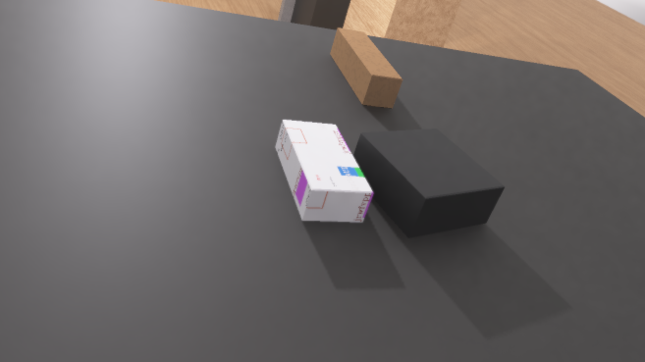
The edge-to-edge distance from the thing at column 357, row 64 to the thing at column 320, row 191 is 0.11 m.
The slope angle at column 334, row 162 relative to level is 0°.
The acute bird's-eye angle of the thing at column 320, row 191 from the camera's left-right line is 74°.
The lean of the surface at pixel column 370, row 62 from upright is 89°.
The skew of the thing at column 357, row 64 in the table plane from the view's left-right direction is 75°.
